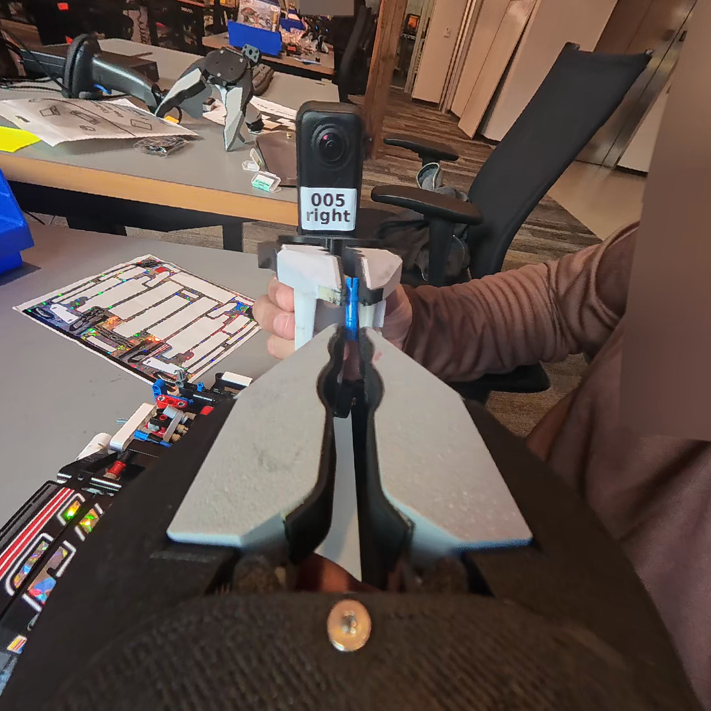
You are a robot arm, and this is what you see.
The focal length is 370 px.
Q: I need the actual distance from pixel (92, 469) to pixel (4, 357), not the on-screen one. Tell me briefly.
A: The direct distance between pixel (92, 469) and pixel (4, 357) works out to 20 centimeters.
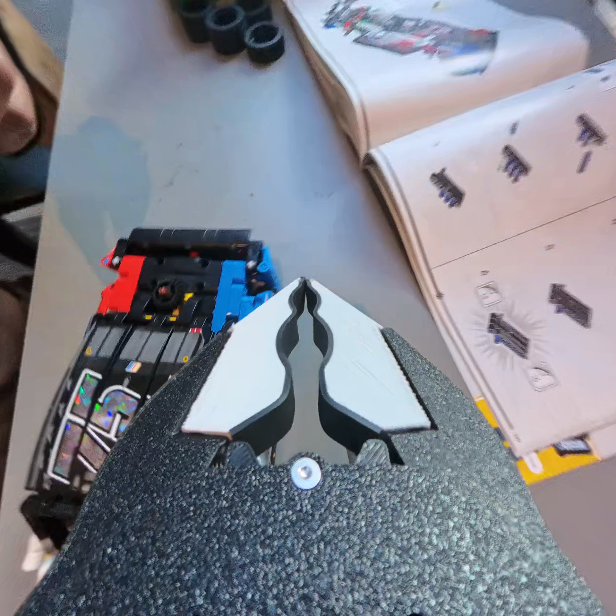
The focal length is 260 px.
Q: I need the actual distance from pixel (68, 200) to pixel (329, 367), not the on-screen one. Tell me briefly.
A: The direct distance between pixel (68, 200) and pixel (329, 367) works out to 33 centimeters.
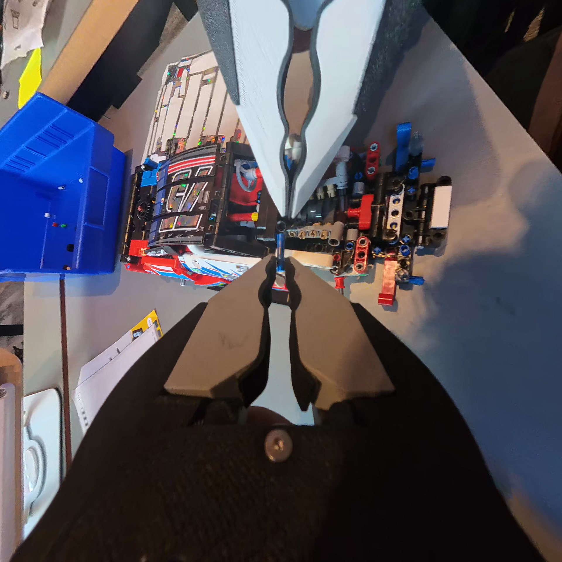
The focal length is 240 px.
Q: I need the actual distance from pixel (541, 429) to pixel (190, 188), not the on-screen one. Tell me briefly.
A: The direct distance between pixel (541, 429) and pixel (190, 188) works out to 25 centimeters.
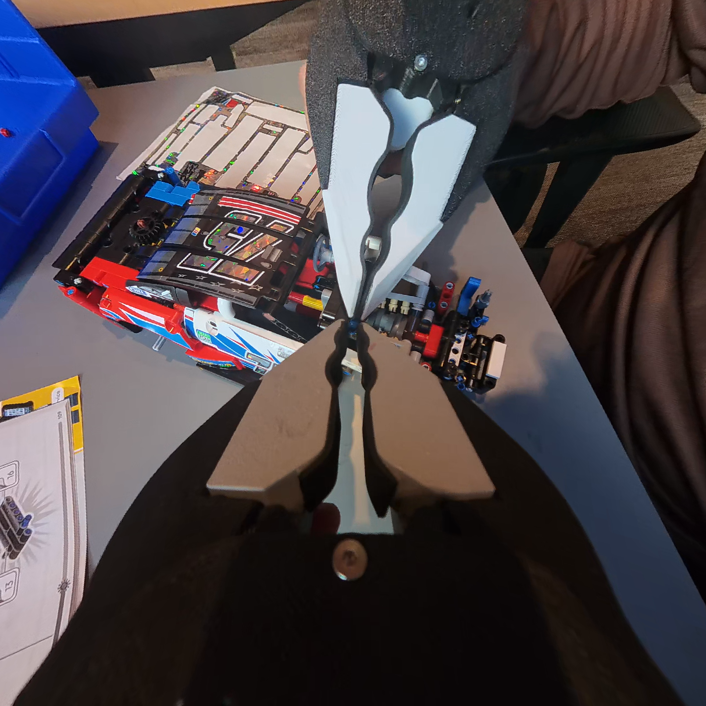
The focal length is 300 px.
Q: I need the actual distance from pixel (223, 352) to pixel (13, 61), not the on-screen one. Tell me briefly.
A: The direct distance between pixel (223, 352) and pixel (13, 61) works out to 33 centimeters.
